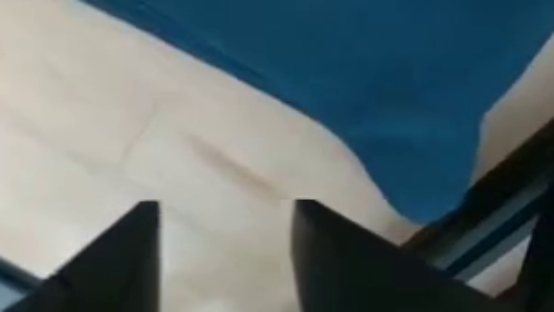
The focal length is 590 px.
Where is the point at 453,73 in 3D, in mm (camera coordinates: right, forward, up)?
(62, 223, 30)

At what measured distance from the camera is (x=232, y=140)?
10.24 inches

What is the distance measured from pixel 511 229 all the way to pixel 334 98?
0.095m

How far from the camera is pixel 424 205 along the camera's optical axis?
259 millimetres

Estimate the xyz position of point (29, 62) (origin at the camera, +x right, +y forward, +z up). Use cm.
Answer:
(-10.7, 23.8, 4.0)

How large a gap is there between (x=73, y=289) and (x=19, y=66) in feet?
0.657

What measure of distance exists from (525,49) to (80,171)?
192 millimetres

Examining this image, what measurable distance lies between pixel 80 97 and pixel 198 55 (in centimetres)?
6.1

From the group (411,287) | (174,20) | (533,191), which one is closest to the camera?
(411,287)

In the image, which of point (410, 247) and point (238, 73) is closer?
point (238, 73)

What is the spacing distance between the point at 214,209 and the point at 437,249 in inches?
3.98

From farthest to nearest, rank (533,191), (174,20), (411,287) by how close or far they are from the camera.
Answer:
(533,191) → (174,20) → (411,287)

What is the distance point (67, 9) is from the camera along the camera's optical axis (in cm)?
22.4

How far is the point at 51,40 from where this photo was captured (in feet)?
0.761

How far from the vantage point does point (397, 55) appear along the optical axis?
21.9 centimetres

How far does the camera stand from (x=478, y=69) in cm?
22.2

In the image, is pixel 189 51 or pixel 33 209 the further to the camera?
pixel 33 209

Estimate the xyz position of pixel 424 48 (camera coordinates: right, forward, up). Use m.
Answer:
(0.050, 0.217, 0.038)

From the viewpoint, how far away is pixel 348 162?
0.264m

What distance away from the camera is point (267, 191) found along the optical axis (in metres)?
0.276

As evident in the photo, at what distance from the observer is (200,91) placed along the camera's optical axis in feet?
0.805

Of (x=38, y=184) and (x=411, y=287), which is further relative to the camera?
(x=38, y=184)

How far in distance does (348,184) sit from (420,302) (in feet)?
0.662
